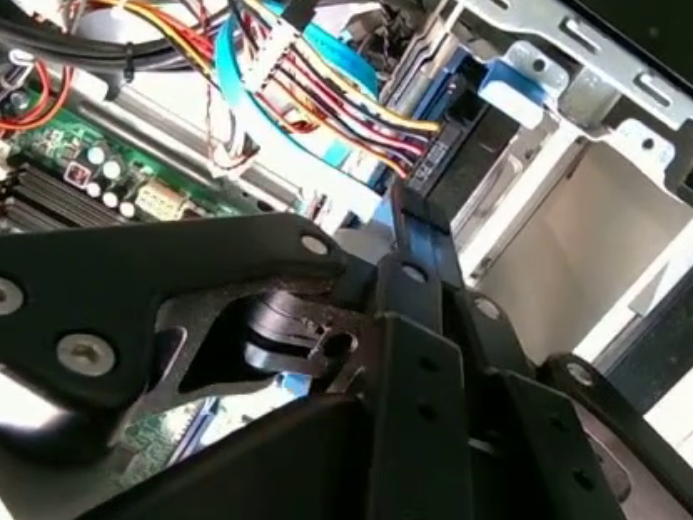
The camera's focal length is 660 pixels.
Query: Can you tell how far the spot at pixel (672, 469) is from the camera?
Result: 104 mm.
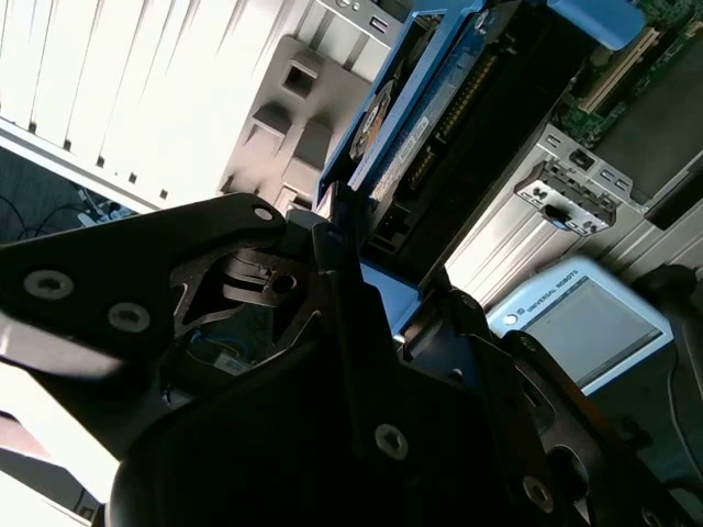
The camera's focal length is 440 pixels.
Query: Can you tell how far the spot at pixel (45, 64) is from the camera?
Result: 459 mm.
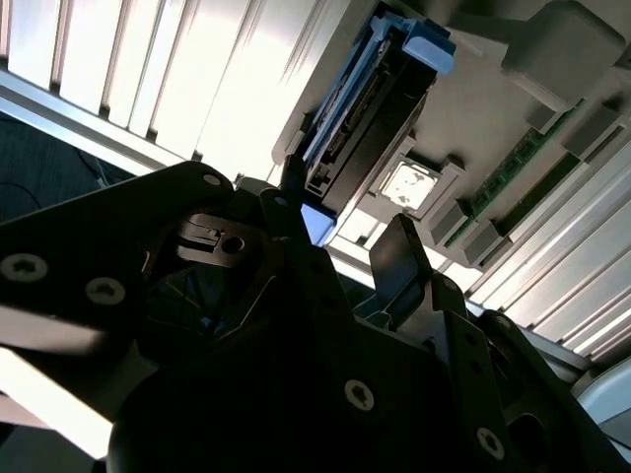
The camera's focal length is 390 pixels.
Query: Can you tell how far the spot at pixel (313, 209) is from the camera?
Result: 157 mm.
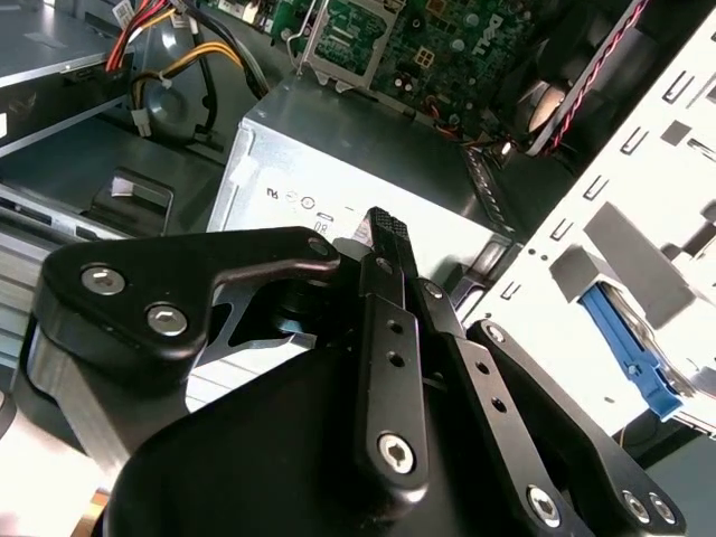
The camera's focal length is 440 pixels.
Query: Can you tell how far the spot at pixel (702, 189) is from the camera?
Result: 353 mm.
